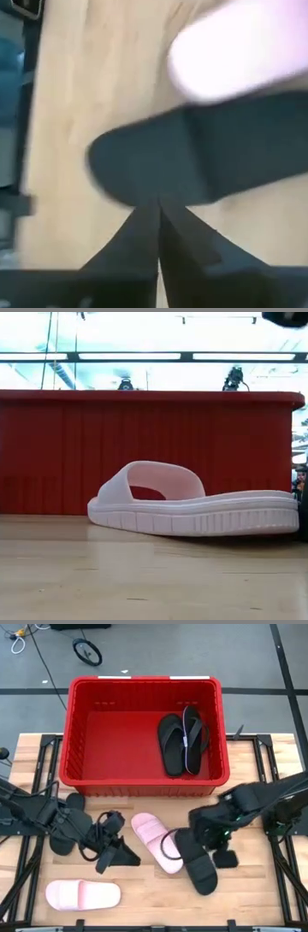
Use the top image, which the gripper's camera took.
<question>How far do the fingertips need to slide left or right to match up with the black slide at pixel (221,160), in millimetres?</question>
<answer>76 mm to the right</answer>
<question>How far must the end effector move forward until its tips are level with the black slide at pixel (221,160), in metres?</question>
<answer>0.171 m</answer>
